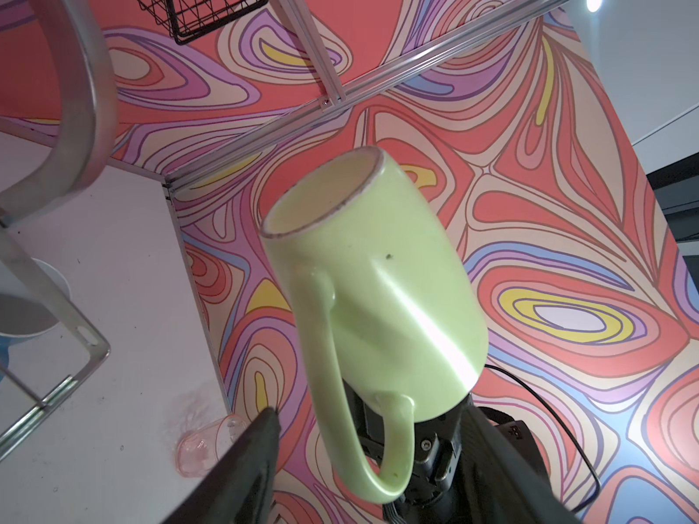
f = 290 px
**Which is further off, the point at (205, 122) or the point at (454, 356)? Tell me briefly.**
Probably the point at (205, 122).

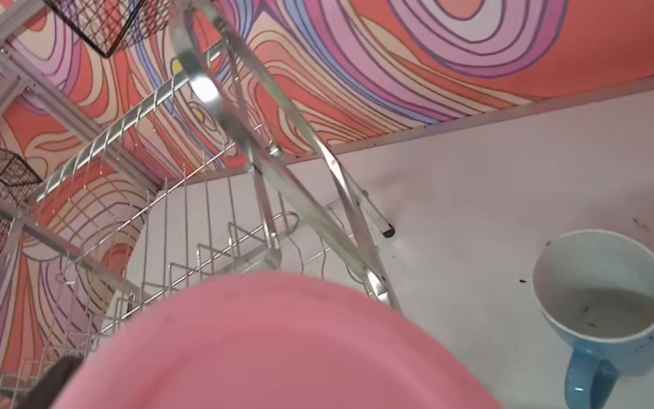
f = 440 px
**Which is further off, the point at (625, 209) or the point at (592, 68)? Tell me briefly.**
Probably the point at (592, 68).

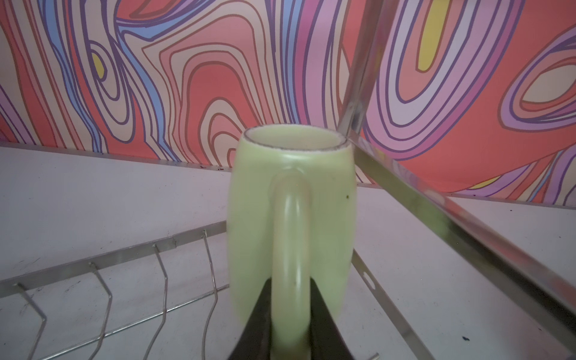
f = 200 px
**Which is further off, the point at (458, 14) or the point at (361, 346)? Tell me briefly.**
Probably the point at (458, 14).

